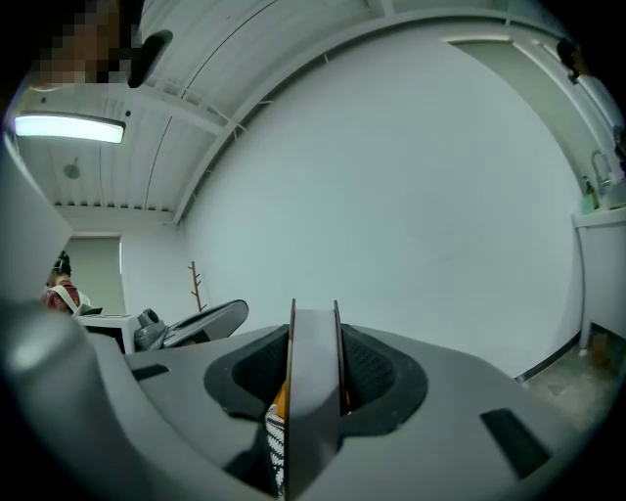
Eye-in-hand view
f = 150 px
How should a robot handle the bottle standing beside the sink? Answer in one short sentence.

Grip it gently around the body and keep it upright so nothing spills.

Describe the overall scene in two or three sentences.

This is a fisheye view of an indoor room with a large, plain pale wall and a white ceiling with a lit lamp. Grey gripper parts fill the bottom of the view, and a person in a red top is at the left. A counter with a faucet is at the right edge.

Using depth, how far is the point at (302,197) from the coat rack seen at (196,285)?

1591 millimetres

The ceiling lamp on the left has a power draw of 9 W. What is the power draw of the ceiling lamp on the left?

9 W

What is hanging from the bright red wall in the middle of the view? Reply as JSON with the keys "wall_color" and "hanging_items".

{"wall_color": "white", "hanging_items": []}

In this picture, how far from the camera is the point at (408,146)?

585 millimetres

